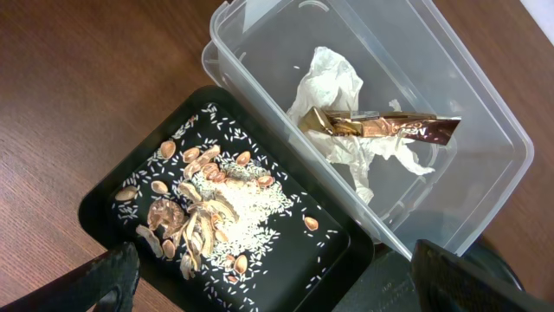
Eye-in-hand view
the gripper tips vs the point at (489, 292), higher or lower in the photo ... higher
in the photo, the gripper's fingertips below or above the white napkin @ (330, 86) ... below
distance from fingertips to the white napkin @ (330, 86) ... 27.0 cm
